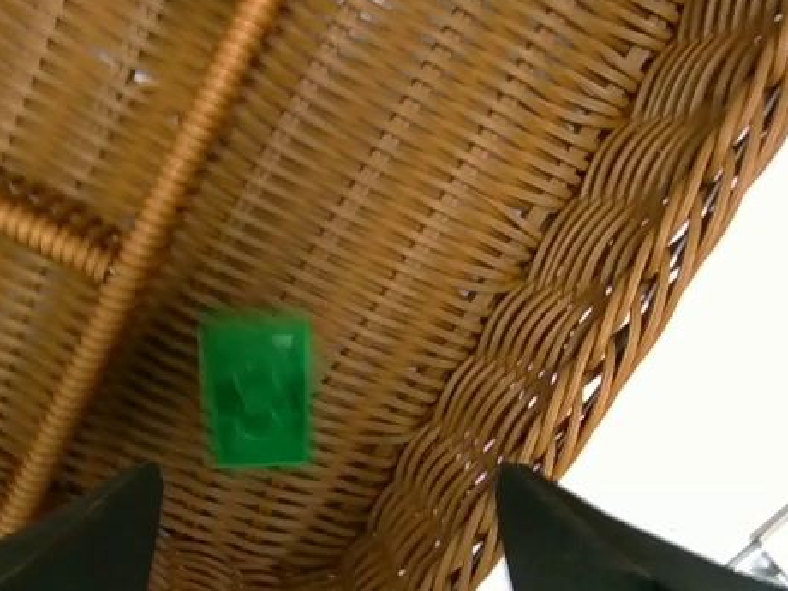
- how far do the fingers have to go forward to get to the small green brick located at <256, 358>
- 4.9 cm
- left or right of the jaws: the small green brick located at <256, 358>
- left
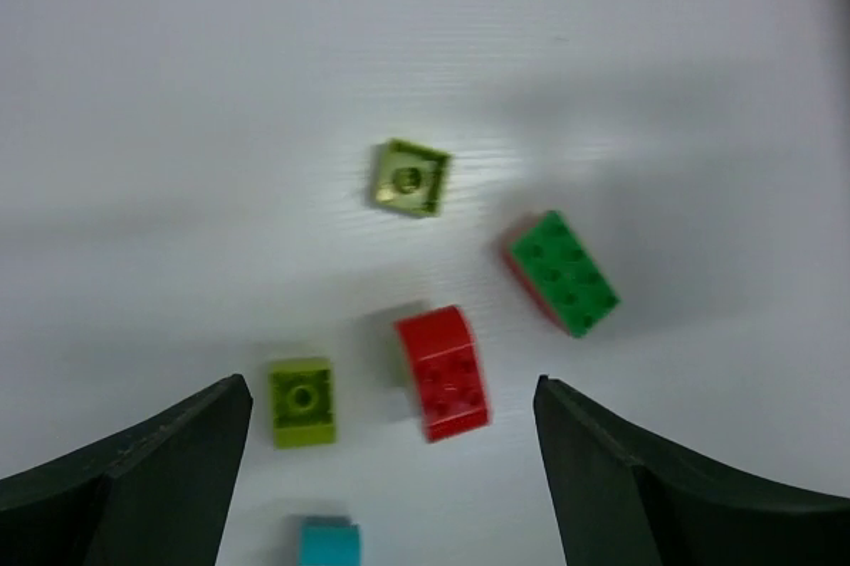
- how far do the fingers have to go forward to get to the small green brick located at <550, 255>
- 12.5 cm
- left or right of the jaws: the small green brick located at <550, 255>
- right
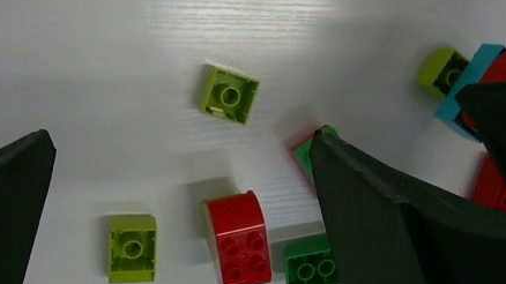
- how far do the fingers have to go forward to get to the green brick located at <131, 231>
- 3.9 cm
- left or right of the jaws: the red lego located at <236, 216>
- right
